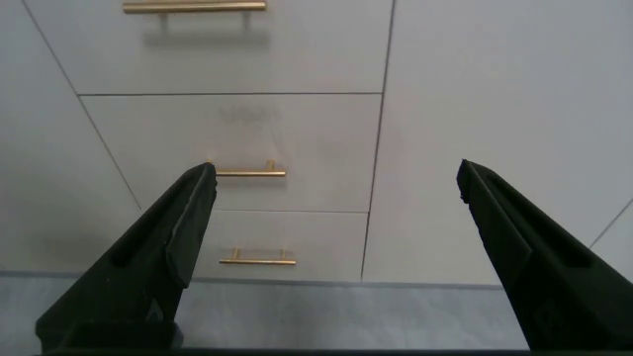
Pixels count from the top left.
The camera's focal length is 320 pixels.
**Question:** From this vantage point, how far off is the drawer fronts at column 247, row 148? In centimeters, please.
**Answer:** 49.0 centimeters

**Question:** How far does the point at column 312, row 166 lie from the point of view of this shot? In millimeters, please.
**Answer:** 515 millimeters

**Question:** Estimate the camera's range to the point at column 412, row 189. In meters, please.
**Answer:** 0.546 meters

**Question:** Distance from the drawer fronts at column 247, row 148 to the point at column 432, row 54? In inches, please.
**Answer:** 11.1 inches

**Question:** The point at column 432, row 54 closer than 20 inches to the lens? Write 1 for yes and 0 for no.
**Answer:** 1

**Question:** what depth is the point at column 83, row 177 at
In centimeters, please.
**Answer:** 54.8 centimeters

